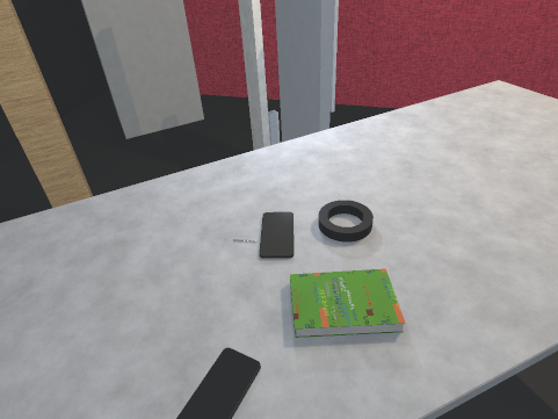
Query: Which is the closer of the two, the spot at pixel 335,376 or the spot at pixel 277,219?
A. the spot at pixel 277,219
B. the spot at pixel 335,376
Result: B.
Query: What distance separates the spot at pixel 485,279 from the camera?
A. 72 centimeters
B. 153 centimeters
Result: A.
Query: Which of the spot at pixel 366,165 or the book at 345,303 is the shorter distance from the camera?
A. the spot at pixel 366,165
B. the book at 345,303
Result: B.
